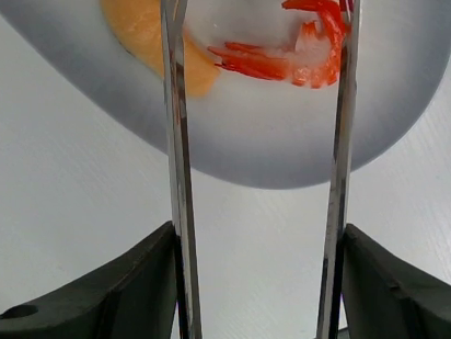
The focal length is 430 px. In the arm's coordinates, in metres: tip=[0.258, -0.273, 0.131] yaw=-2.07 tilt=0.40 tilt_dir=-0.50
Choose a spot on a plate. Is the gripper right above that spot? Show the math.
Plate: pixel (262, 134)
Spot straight below the gripper: (264, 127)
Error right in the picture ≈ -0.002 m
Error up in the picture ≈ -0.003 m
Picture right, in the arm's axes = (cos(yaw), sin(yaw)) = (cos(-2.07), sin(-2.07)) = (-0.479, -0.878)
Picture up, in the arm's axes = (-sin(yaw), cos(yaw)) = (0.878, -0.479)
Move = error right × picture right + error up × picture up = -0.002 × (-0.479, -0.878) + (-0.003) × (0.878, -0.479) = (-0.002, 0.003) m
Target = tip + move = (0.258, -0.273) + (-0.002, 0.003) = (0.256, -0.270) m
Distance to move = √((-0.002)² + 0.003²) = 0.004 m
Lined up (within 0.02 m)? 0.004 < 0.02, so yes
